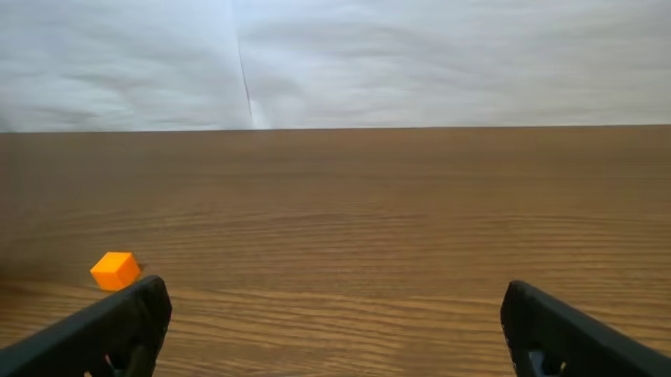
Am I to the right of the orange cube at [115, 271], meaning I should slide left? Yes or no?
yes
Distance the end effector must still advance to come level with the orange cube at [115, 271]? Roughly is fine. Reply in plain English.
For the fingertips to be even with the orange cube at [115, 271], the arm must advance 17 cm.
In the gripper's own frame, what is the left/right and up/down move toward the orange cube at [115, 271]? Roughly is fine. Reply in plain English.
Aligning the claw with the orange cube at [115, 271] in the gripper's frame takes 21 cm left and 14 cm down.
